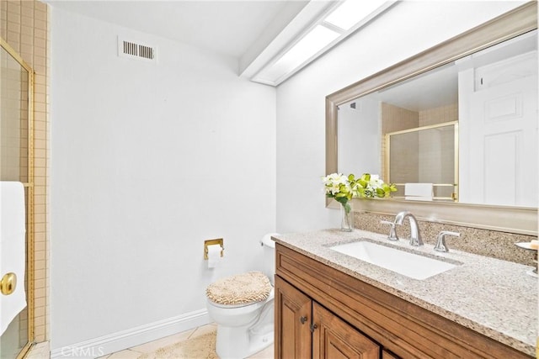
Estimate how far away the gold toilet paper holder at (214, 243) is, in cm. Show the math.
Edges: (207, 239), (207, 259)
True size ≈ 16.9 cm
Apparent size = 259 − 239 = 20 px
Focal length ≈ 240 px
Distance = focal length × true size / apparent size = 240 × 16.9 / 20 = 202.8 cm
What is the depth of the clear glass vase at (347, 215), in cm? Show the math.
Edges: (344, 204), (347, 232)
True size ≈ 17.3 cm
Apparent size = √((347 − 344)² + (232 − 204)²) = 28 px
Distance = focal length × true size / apparent size = 240 × 17.3 / 28 = 148.3 cm
